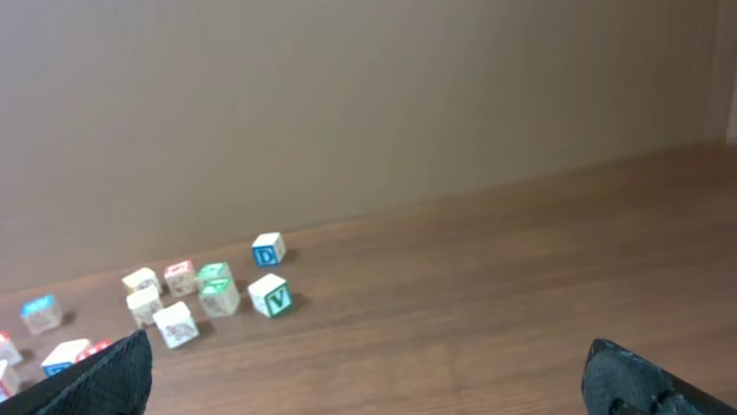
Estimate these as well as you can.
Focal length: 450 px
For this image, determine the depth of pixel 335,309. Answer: It's about 446 millimeters away.
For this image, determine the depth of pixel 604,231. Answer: It's about 468 millimeters away.
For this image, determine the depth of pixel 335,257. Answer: It's about 537 millimeters away.
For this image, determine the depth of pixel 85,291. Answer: It's about 598 millimeters away.
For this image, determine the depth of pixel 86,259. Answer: It's about 638 millimeters away.
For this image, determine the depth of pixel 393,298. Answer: It's about 440 millimeters away.
